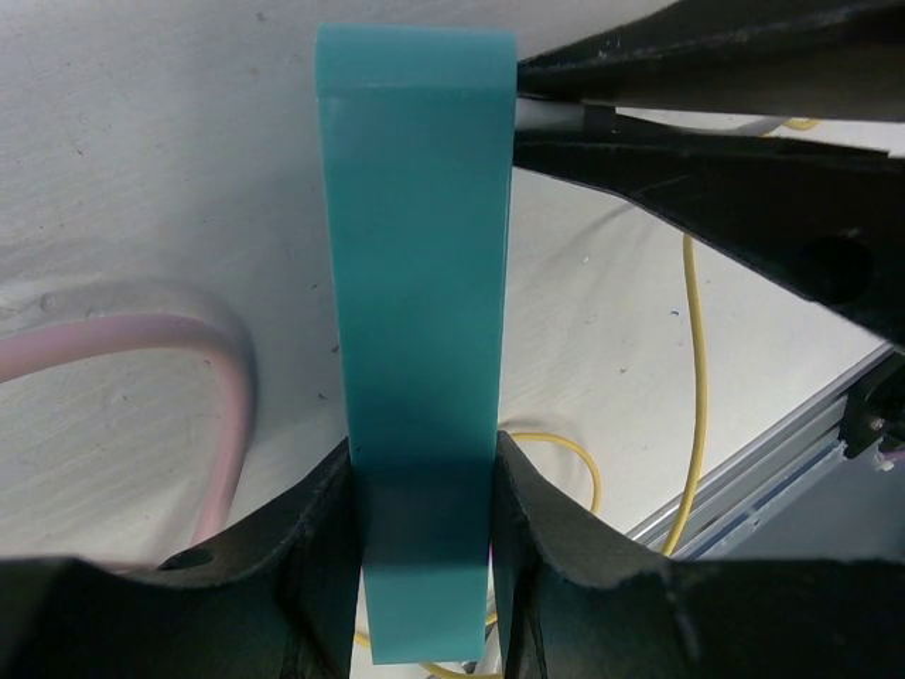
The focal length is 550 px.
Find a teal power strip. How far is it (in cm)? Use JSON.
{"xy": [416, 102], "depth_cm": 8.3}
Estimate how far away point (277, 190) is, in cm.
12.6
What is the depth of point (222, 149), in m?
0.117
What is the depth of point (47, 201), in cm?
10.6
